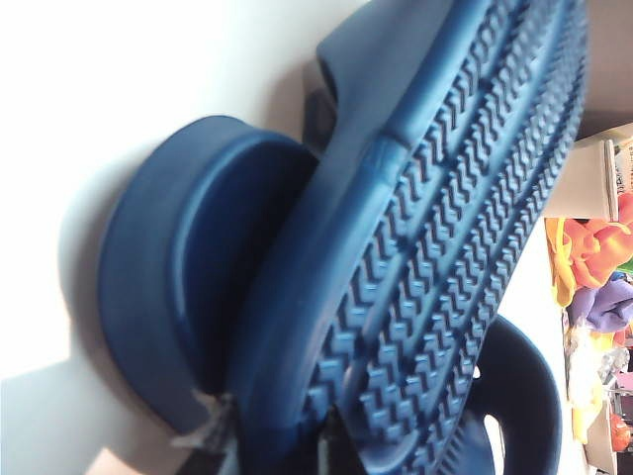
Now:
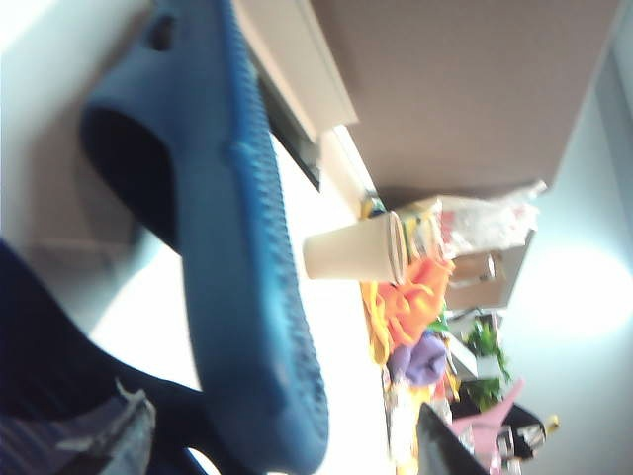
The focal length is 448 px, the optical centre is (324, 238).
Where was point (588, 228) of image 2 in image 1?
out of view
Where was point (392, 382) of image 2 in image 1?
[571, 325]
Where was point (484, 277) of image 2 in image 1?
out of view
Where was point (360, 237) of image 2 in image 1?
[570, 168]
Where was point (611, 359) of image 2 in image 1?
out of view
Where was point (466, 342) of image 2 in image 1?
out of view
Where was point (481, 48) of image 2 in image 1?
out of view
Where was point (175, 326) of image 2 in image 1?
hidden
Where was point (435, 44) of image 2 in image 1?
out of view
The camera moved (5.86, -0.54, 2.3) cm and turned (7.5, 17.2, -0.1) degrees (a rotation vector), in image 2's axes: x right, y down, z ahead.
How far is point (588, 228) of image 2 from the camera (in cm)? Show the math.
Same point in image 1: out of view, so can't triangulate
Depth ≈ 309.7 cm
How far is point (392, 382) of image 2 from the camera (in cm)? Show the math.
Same point in image 1: (571, 325)
Lens distortion: small
With the camera's turn undone = (571, 325) rotated by (-7.5, -17.2, 0.1) degrees = (421, 375)
Shift in x = 421 - 392 = 29 px
Pixels from centre = 421 - 324 = 97 px
Depth = (focal length × move right - pixels from centre × move ahead) / shift = (448 × 5.86 - 97 × 2.3) / 29 = (2625.28 - 223.1) / 29 = 2402.18 / 29 = 82.8 cm
